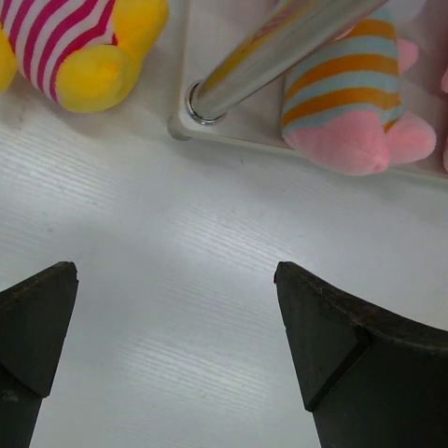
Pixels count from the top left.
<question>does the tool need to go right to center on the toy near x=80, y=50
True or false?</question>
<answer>false</answer>
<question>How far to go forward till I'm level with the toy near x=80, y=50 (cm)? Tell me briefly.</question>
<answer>Approximately 13.6 cm.</answer>
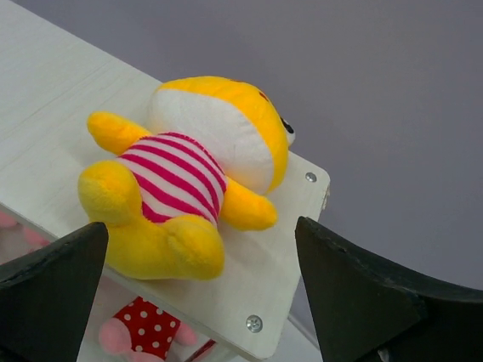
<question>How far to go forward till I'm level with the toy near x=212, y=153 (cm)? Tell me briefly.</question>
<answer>Approximately 8.1 cm.</answer>
